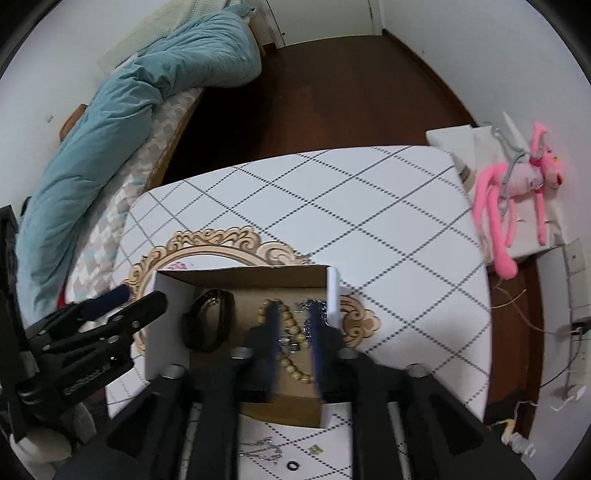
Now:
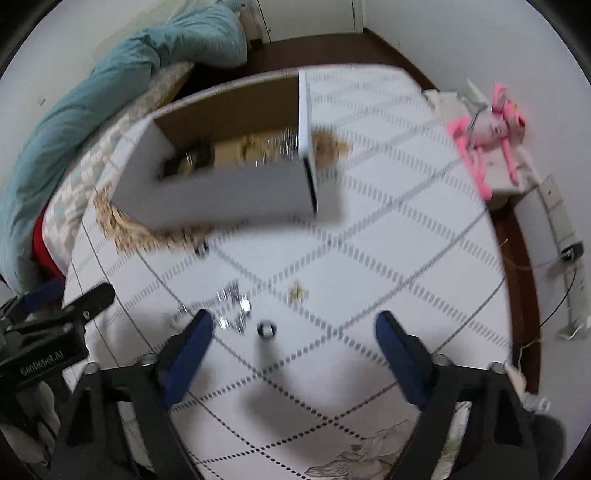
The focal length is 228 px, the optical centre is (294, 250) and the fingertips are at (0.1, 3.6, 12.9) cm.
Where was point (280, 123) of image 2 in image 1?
[306, 286]
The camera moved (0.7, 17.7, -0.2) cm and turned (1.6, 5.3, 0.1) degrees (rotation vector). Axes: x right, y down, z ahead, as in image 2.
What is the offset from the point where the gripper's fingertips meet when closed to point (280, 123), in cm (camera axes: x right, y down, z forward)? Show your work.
In image 1: (306, 286)
Lens distortion: too large to triangulate
Depth by eye ≈ 21.8 cm
Right of the camera ≈ -1.5 cm
Down from the camera ≈ -13.7 cm
Offset = (right, down, depth) − fingertips = (-1.5, -13.7, 21.8) − (0.1, 3.6, 12.9) = (-1.6, -17.3, 8.9) cm
Would closing now pinch that exact spot? no
